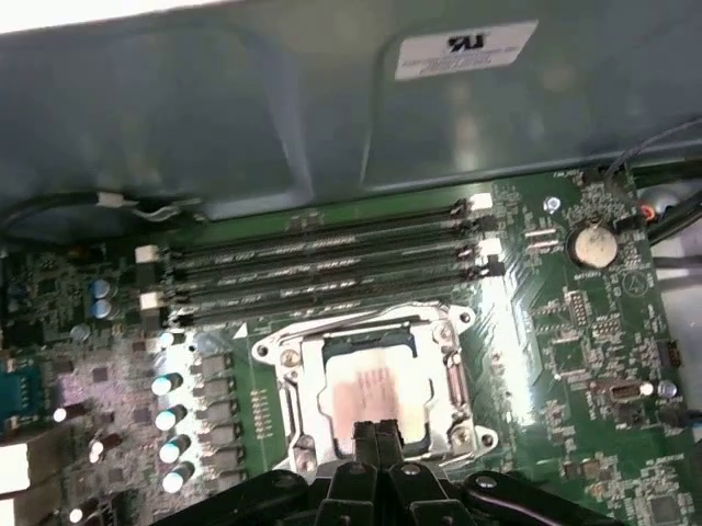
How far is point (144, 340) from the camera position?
0.200 metres

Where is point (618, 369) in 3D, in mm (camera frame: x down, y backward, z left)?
(48, -203, -126)

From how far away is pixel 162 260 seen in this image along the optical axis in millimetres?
191

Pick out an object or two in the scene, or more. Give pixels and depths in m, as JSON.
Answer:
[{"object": "coin battery", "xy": [597, 248], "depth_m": 0.202}, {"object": "case wall", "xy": [273, 109], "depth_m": 0.116}, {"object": "metal-framed socket", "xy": [280, 361], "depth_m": 0.197}, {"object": "cpu", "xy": [368, 384], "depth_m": 0.192}]

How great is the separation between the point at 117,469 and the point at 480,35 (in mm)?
218

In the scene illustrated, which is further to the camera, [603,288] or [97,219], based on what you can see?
[603,288]

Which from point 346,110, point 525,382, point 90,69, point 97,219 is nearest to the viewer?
point 90,69

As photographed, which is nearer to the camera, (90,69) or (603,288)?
(90,69)

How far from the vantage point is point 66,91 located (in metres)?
0.095

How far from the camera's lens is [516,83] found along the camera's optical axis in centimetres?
12.1

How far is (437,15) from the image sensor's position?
3.41 inches

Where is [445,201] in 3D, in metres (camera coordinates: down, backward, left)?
(-0.032, -0.207, -0.046)

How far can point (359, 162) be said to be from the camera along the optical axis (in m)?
0.166

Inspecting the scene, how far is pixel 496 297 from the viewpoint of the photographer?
0.205m

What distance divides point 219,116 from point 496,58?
0.072 m

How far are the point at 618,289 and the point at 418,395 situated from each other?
0.110 m

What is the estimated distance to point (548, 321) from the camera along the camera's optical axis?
0.671 ft

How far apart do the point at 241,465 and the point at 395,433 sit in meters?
0.092
